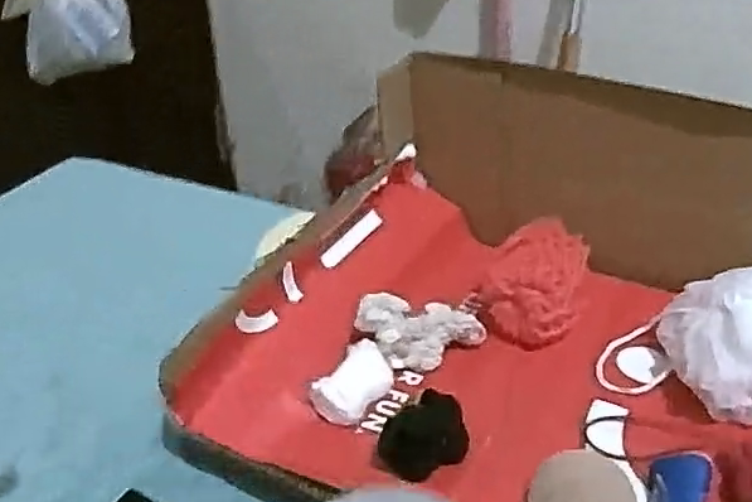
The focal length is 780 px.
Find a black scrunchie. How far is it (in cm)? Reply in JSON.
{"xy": [421, 438], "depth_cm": 36.6}
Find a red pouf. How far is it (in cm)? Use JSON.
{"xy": [534, 284], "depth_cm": 44.4}
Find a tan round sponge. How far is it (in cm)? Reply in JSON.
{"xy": [585, 501], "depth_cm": 36.2}
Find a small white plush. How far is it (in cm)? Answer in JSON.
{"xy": [417, 332], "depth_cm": 44.6}
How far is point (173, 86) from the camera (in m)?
1.62
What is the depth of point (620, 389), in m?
0.43
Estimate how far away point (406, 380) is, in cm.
44.3
